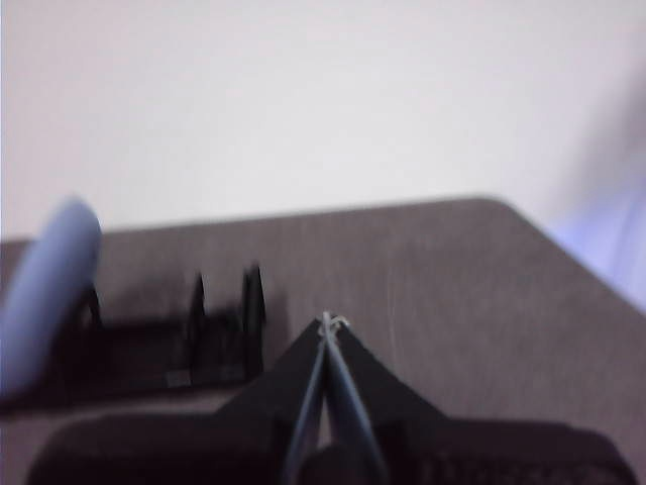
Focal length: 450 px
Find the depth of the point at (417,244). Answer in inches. 27.2 in
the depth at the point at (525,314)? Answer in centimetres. 52.9 cm
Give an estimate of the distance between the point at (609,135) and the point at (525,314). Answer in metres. 0.478 m
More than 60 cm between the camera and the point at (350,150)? Yes
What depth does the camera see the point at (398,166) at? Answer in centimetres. 79.0 cm
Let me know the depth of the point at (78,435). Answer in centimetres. 5.4 cm
